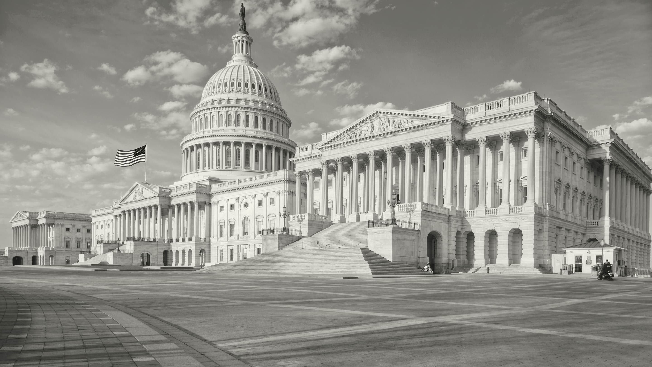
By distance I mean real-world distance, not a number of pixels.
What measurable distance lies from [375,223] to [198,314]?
142ft

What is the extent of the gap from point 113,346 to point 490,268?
54.0 m

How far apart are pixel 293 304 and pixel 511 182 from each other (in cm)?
5025

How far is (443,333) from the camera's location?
1253cm

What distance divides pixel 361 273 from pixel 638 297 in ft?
82.3

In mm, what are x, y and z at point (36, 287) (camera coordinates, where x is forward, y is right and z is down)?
(27734, -14204, 5108)

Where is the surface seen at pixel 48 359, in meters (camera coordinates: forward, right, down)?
(8.87, -4.34, 2.76)

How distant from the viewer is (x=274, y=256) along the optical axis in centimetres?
6131

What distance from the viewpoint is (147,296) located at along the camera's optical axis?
887 inches

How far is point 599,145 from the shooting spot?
73500 mm

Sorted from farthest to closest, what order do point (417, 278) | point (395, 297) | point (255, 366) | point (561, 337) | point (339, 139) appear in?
point (339, 139) > point (417, 278) > point (395, 297) > point (561, 337) > point (255, 366)

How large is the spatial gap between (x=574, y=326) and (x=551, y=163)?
52615mm

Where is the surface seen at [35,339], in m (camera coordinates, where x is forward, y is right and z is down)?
(10.69, -5.49, 2.94)

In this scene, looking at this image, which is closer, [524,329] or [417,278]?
[524,329]

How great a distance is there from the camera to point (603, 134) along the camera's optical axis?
7331 centimetres

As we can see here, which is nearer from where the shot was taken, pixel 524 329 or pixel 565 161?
pixel 524 329

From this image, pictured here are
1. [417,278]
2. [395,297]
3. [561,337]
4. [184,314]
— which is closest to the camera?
[561,337]

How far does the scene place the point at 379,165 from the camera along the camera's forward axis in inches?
3066

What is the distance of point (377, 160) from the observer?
7669cm

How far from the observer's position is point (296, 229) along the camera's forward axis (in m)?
73.9

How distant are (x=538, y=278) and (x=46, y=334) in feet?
139

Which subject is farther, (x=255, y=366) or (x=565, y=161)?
(x=565, y=161)

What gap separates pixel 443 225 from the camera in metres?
63.2
